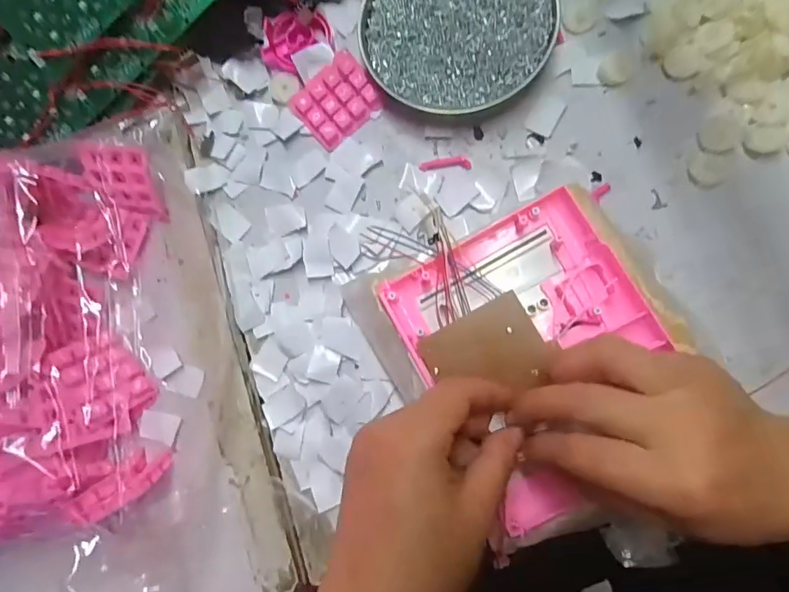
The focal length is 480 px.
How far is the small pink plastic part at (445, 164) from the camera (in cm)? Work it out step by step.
Edges: (418, 165), (471, 163)
True size ≈ 3.8 cm
Size in the image = √((471 − 418)² + (165 − 163)²) = 53 px
Depth = focal length × true size / size in the image = 480 × 3.8 / 53 = 34.4 cm
